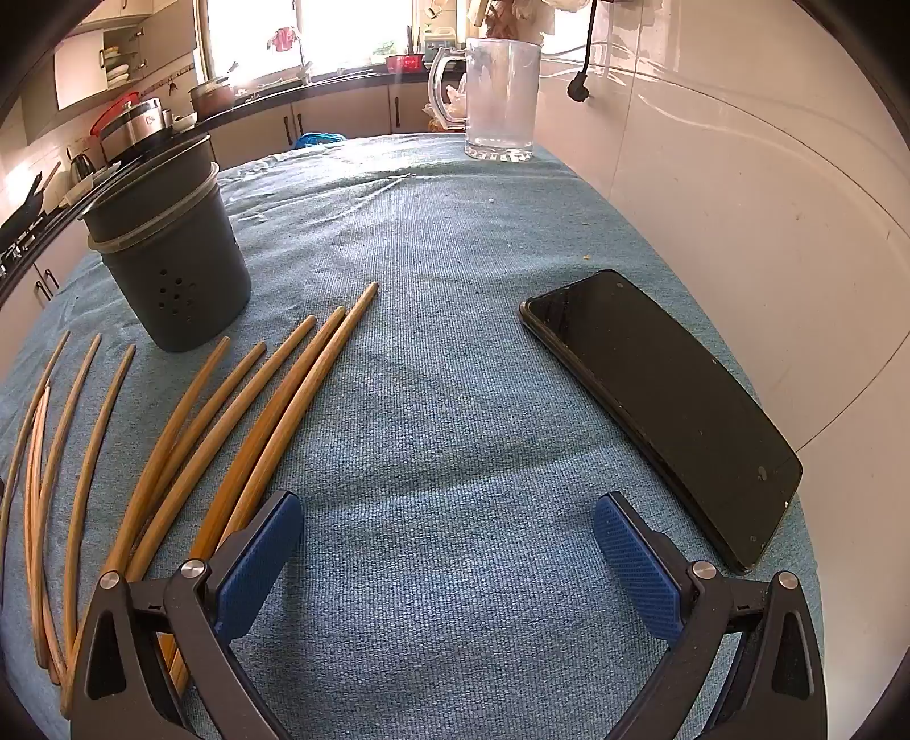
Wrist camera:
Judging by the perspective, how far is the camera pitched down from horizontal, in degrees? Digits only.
51
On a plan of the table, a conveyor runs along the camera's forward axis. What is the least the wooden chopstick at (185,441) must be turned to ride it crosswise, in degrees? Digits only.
70
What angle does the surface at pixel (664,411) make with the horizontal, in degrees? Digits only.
3
